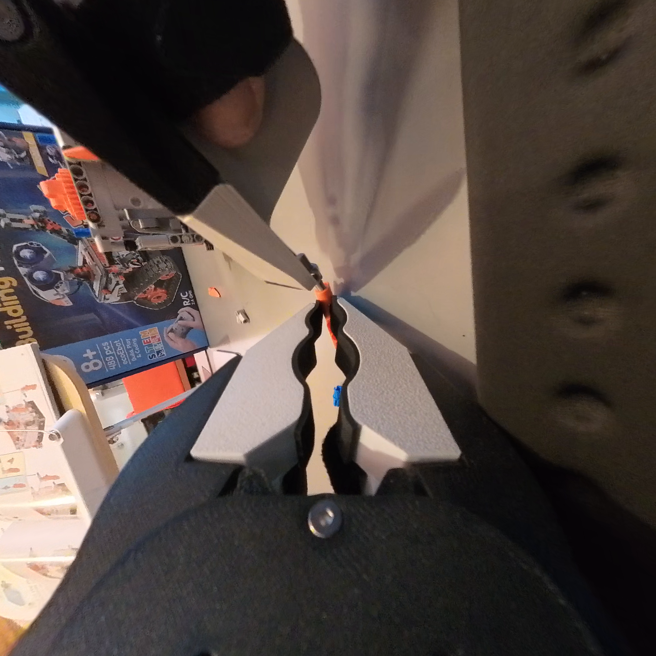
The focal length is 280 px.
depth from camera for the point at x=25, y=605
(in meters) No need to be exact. 0.33m
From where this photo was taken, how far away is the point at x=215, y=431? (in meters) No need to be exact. 0.07m
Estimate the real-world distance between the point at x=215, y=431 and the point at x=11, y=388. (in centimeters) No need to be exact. 34cm
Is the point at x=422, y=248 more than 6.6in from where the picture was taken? No
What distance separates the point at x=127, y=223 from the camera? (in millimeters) 174mm
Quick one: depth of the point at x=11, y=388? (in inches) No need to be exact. 10in
